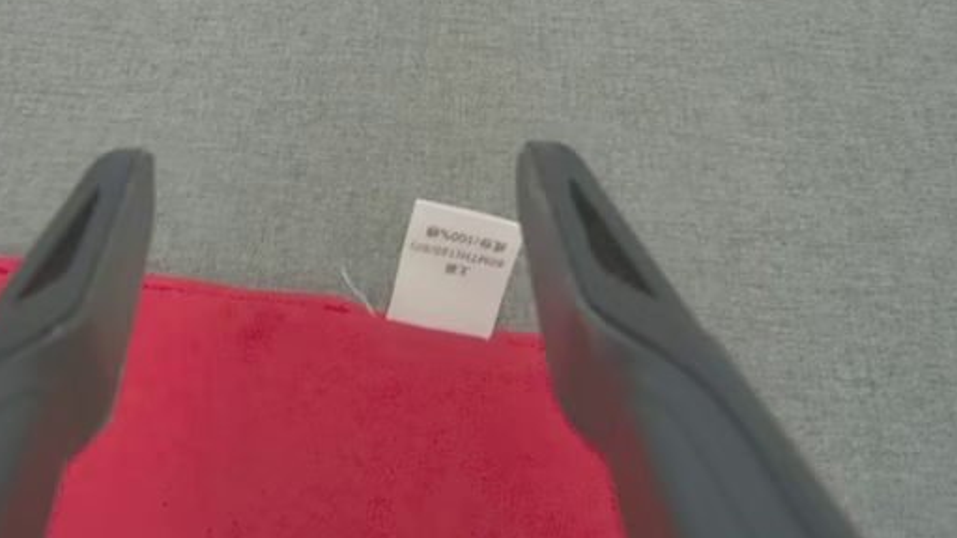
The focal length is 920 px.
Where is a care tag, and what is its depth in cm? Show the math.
Pixel: (455, 269)
Edge pixels: (399, 256), (507, 284)
Apparent span = √((507 − 399)² + (284 − 256)²) = 112 px
True span ≈ 2.8 cm
Depth = focal length × true span ÷ apparent span = 920 × 2.8 ÷ 112 = 23.0 cm
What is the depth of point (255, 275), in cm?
23.0
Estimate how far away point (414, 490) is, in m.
0.200
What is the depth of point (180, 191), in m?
0.243
